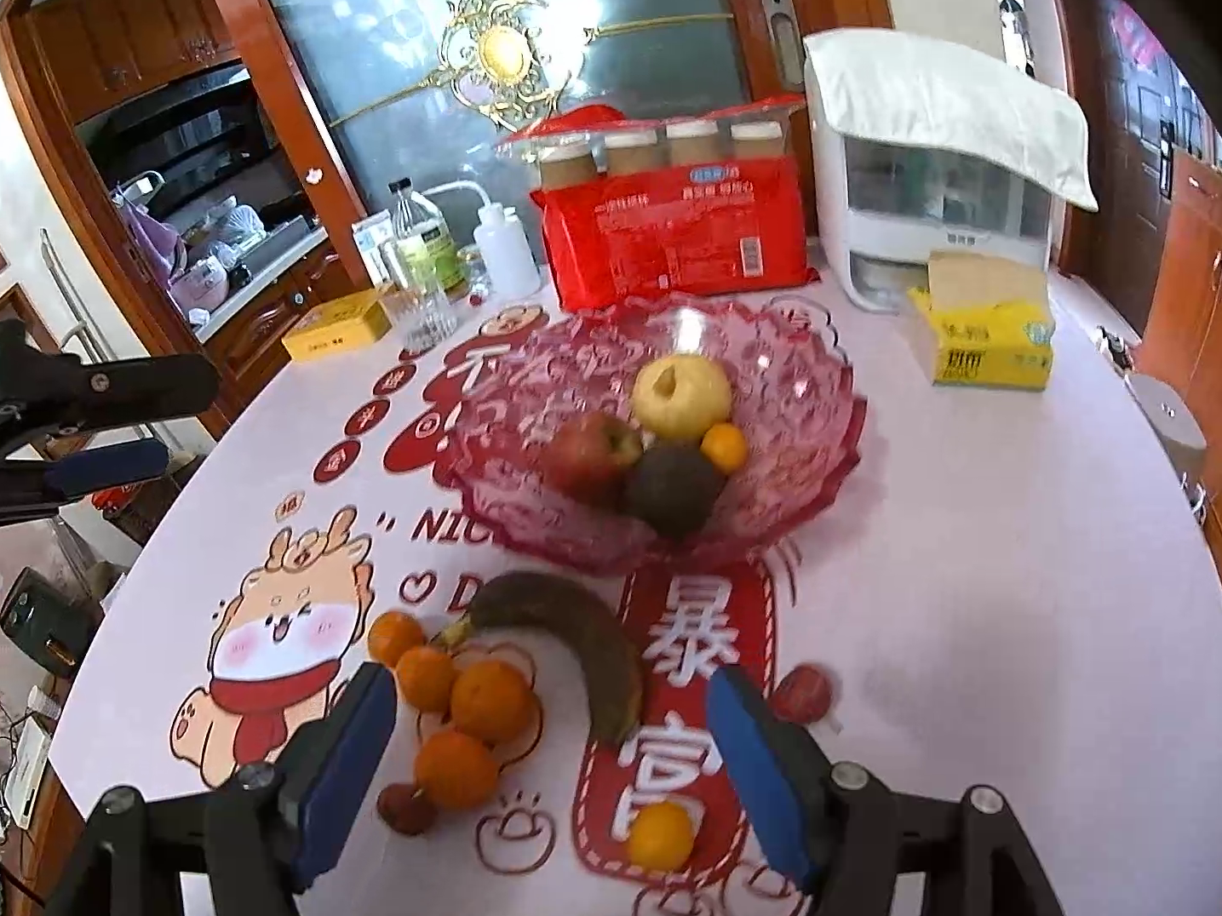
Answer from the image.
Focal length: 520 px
The estimated width of the avocado is 51 millimetres.
Going straight from the yellow tissue box @ (352,320) to the apple @ (593,450) covers 509 millimetres.
From the look of it, the yellow tissue box @ (352,320) is 648 millimetres from the camera.
